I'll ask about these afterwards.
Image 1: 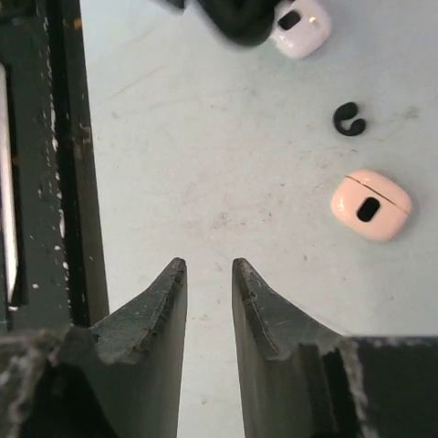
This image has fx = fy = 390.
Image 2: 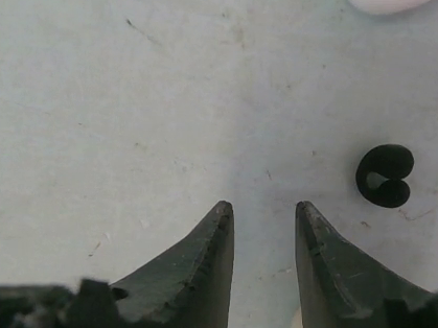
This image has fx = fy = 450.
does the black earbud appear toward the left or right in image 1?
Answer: Right
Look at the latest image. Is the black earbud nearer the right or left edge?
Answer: Right
